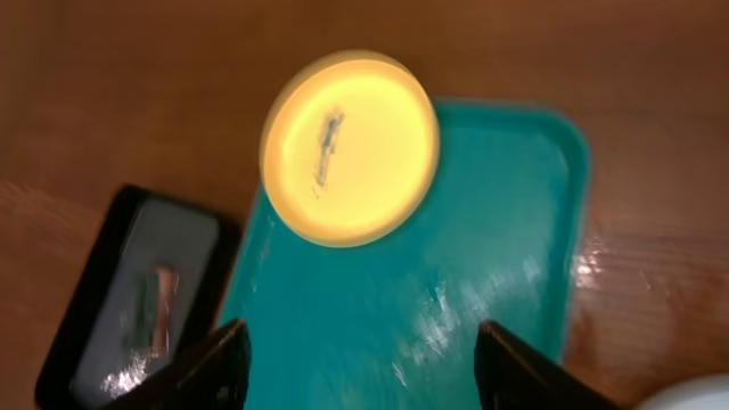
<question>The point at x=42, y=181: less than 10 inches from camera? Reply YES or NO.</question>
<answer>NO.</answer>
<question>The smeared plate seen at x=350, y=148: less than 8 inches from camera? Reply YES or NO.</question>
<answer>NO.</answer>
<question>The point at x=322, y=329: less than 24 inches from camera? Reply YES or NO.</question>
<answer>YES.</answer>
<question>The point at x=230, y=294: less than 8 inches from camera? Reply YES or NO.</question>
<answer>NO.</answer>
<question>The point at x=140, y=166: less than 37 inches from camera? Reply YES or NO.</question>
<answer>YES.</answer>
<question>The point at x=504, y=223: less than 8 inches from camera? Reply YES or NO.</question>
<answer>NO.</answer>
